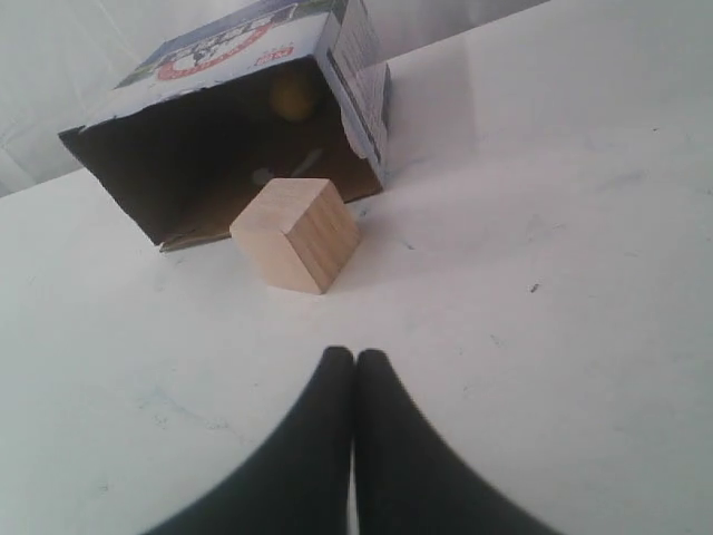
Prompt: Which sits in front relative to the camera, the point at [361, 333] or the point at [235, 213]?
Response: point at [361, 333]

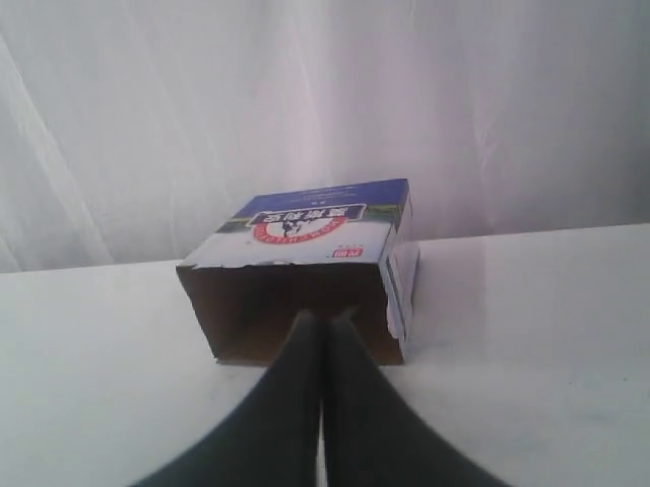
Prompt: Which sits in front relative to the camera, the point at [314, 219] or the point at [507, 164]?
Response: point at [314, 219]

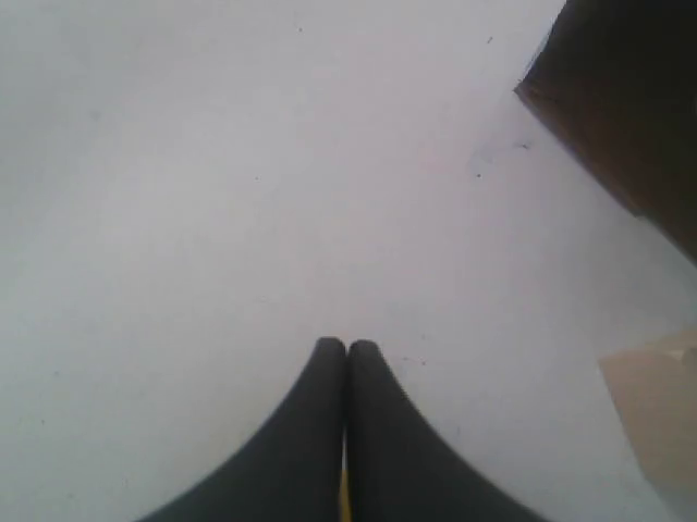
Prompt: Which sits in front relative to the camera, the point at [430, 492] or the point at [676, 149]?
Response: point at [430, 492]

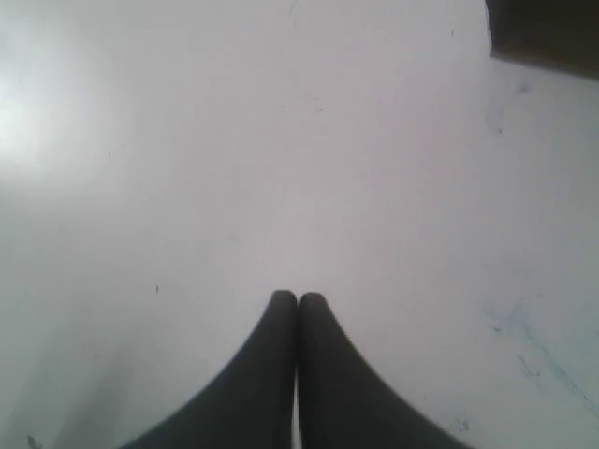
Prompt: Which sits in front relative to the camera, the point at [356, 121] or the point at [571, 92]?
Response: point at [571, 92]

